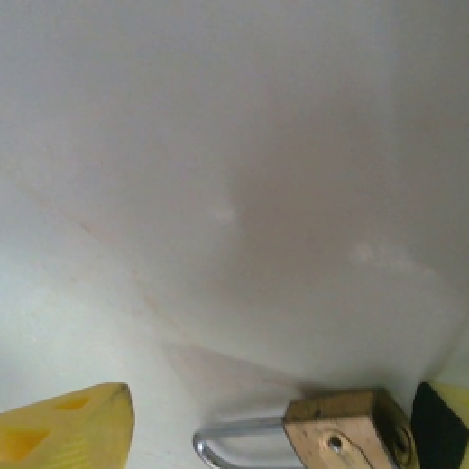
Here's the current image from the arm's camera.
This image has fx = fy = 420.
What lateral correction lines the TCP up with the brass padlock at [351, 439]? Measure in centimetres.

right by 1.7

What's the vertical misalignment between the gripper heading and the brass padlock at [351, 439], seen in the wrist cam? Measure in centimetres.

down by 0.7

